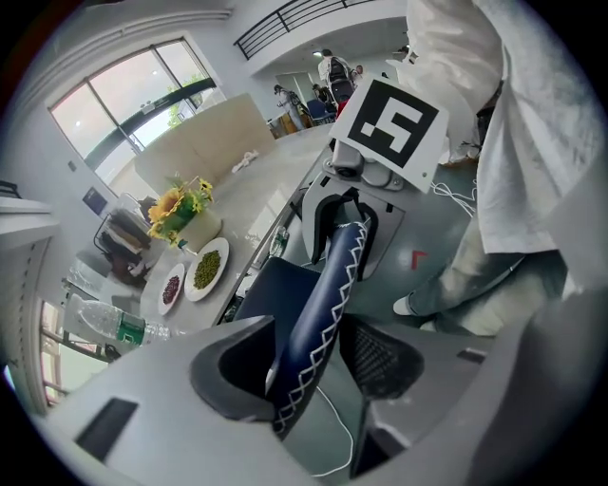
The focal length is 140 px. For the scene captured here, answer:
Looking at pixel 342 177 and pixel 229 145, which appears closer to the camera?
pixel 342 177

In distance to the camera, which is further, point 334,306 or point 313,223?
point 313,223

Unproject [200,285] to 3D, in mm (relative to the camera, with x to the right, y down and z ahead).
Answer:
(-218, 88, 252)

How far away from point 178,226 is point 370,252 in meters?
0.39

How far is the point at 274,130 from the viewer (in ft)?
11.27

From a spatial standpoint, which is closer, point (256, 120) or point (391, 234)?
point (391, 234)

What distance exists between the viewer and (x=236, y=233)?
31.9 centimetres

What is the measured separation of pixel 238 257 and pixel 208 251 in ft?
0.38

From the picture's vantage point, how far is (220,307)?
215 mm

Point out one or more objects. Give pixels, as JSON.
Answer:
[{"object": "backrest", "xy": [329, 286]}]

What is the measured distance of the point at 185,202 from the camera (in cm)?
25.6

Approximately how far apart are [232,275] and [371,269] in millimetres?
232

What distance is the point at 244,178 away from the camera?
545 mm

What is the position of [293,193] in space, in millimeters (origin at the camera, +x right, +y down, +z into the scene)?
(-30, -115, 318)

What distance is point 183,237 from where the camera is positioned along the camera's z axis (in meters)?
0.29

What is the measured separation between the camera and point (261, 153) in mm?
717

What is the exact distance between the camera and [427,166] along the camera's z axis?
0.253ft

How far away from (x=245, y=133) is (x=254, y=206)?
3.263 feet
